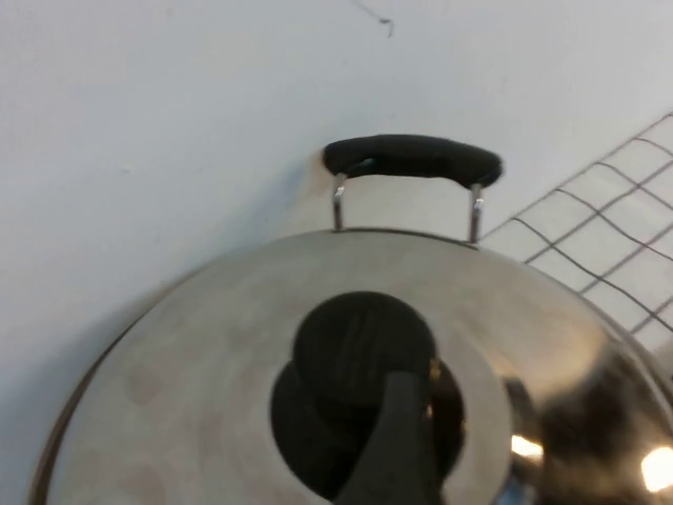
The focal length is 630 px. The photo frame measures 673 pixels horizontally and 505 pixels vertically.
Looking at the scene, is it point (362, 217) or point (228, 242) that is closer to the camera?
point (228, 242)

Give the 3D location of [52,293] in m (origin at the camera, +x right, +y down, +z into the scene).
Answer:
(-0.118, 0.013, 0.270)

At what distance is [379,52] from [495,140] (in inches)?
4.97

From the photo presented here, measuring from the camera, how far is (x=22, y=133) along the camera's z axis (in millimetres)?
224

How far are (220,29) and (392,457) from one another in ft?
0.683

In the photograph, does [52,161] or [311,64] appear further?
[311,64]

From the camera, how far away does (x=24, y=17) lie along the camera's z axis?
203 millimetres

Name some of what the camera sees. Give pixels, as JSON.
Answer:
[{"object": "knob", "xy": [358, 352]}]

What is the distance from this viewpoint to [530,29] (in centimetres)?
35.6

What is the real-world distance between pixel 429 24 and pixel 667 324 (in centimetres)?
27.8

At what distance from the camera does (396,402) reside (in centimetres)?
9.6

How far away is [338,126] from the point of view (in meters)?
0.312

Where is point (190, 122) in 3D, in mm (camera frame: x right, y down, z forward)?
(-58, -57, 261)

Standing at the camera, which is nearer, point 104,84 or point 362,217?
point 104,84

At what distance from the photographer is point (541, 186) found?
1.519 ft

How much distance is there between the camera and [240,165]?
11.38 inches

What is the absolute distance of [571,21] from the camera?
37.3 cm

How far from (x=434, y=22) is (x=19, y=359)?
247mm
